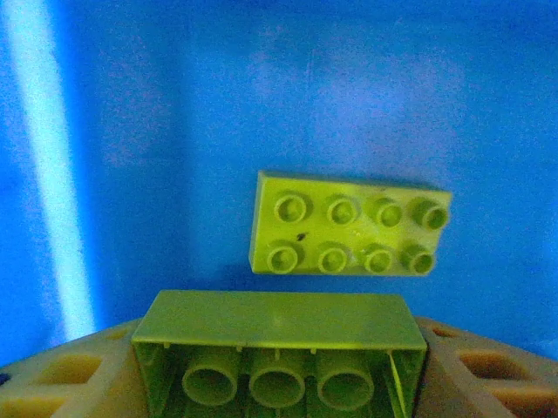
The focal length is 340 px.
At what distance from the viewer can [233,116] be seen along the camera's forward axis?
0.099 metres

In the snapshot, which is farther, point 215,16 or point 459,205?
point 459,205

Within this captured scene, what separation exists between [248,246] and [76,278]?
0.180 feet

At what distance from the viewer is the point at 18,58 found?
0.281 feet

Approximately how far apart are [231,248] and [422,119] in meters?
0.075

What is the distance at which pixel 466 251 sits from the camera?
0.434 ft

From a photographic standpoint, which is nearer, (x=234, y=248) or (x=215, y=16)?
(x=215, y=16)

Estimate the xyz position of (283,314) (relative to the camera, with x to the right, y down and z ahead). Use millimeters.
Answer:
(2, 25, 80)

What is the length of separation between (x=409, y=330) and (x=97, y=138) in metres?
0.093

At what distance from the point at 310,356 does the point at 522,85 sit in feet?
0.366

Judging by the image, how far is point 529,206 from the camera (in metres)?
0.131

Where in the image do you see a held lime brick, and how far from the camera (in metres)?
(279, 323), 0.078 metres

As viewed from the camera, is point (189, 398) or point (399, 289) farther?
point (399, 289)

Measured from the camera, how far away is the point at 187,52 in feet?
0.297

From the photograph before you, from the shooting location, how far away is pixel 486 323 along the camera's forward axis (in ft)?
0.483

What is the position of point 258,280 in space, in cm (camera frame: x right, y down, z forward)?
(-0.6, 2.5, 11.9)

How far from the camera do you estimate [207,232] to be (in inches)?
4.29

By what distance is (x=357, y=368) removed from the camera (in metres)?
0.075
